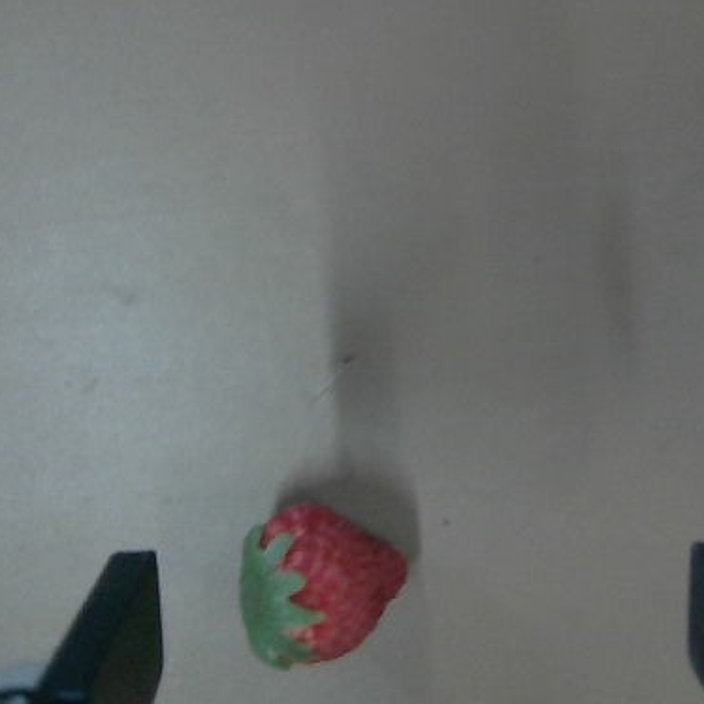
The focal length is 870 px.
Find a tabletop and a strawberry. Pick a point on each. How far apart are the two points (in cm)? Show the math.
Tabletop: at (315, 176), depth ~ 19.0 cm
Strawberry: at (322, 582), depth ~ 17.9 cm
Offset in the image plane ~ 8.4 cm
Depth offset = 19.0 - 17.9 = 1.1 cm
Straight-line distance = sqrt(offset in the image plane**2 + depth offset**2) = sqrt(8.4**2 + 1.1**2) = 8.5 cm
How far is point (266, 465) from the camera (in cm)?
20.2
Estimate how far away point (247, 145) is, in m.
0.190
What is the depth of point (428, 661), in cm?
20.7
